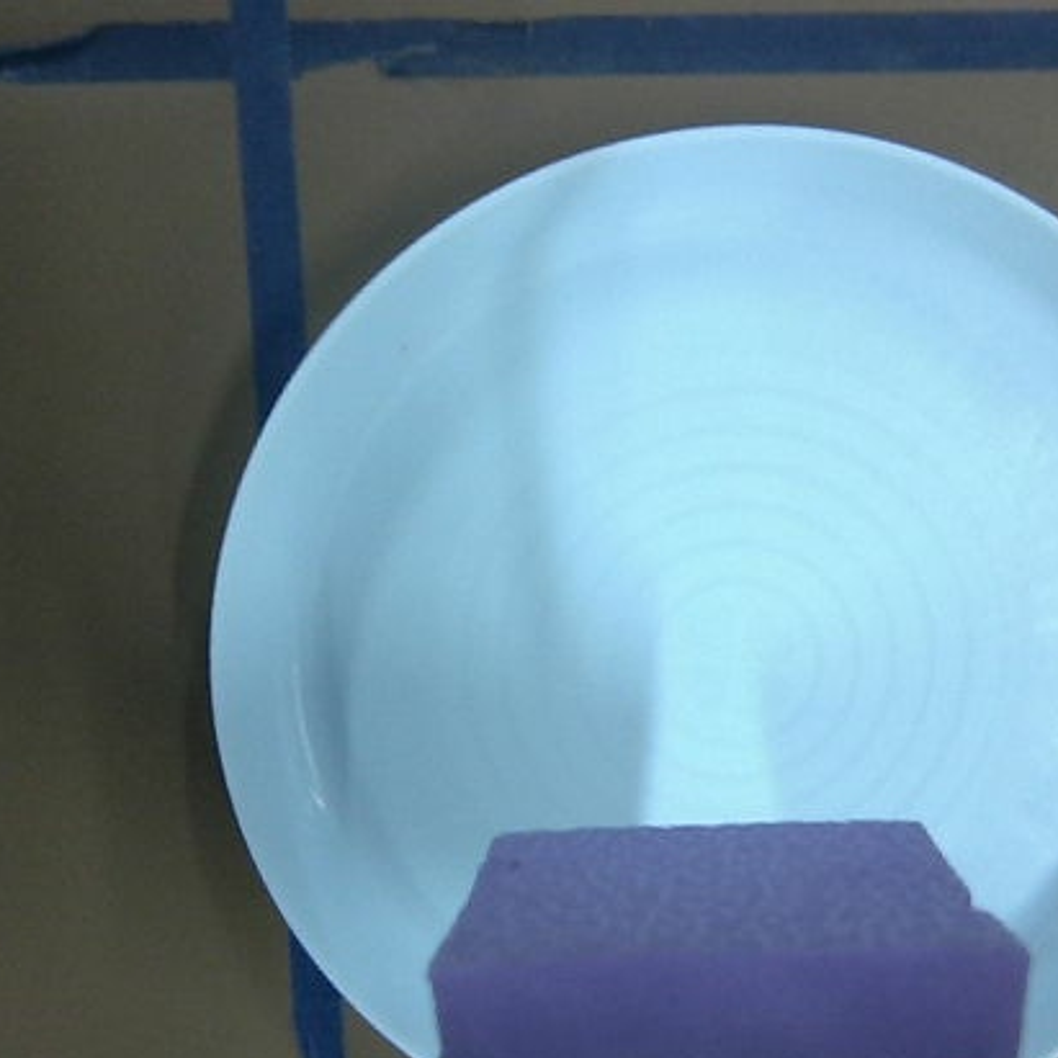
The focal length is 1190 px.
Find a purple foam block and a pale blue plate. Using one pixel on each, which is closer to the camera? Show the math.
Purple foam block: at (732, 1018), depth ≈ 11.7 cm
Pale blue plate: at (747, 570), depth ≈ 22.9 cm
Depths: 11.7 < 22.9
Closer: purple foam block
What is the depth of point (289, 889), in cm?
22.9
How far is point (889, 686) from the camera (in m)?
0.234
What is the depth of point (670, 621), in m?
0.231
